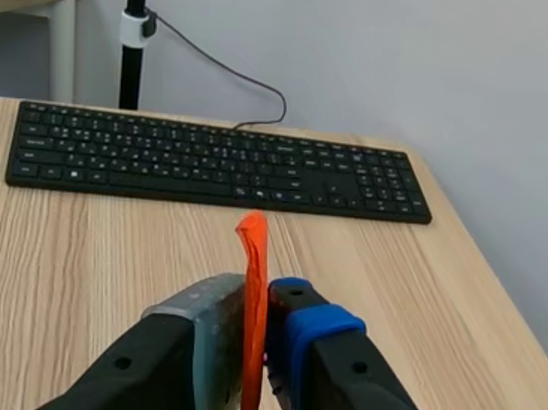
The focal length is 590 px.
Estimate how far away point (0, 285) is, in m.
0.420
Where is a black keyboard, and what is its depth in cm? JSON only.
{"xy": [64, 148], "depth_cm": 52.0}
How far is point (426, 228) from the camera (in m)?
0.620
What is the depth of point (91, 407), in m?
0.075
